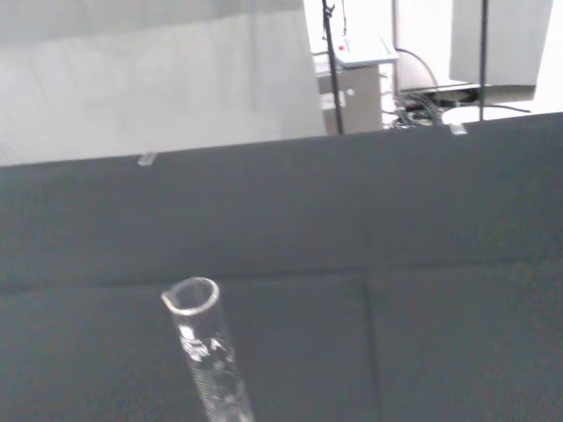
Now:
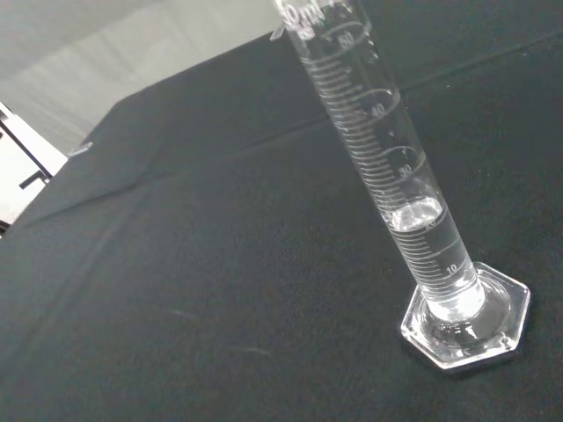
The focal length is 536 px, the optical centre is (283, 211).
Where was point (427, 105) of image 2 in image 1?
[259, 297]
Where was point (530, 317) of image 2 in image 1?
out of view
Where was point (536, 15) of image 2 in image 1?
[344, 241]
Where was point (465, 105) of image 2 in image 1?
[285, 309]
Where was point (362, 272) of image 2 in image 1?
out of view
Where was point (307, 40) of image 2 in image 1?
[195, 361]
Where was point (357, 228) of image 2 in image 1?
[190, 404]
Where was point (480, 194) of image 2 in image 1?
[282, 397]
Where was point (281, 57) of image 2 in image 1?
[148, 193]
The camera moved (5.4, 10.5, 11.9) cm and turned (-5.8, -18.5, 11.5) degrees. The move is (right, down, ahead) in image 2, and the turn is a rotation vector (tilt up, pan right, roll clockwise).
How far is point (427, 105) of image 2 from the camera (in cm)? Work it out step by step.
Same point in image 1: (259, 297)
Lens distortion: small
With the camera's turn undone = (259, 297) rotated by (5.8, 18.5, -11.5) degrees = (447, 230)
Disparity in y = 230 - 105 = 125 px
Pixels from centre = 230 - 211 = 19 px
Depth = (focal length * move down - pixels from centre * move ahead) / disparity = (536 * 10.5 - 19 * 11.9) / 125 = (5628 - 226.1) / 125 = 5401.9 / 125 = 43.2 cm
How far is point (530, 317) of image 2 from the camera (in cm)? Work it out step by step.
Same point in image 1: out of view, so can't triangulate
Estimated depth ≈ 24.8 cm
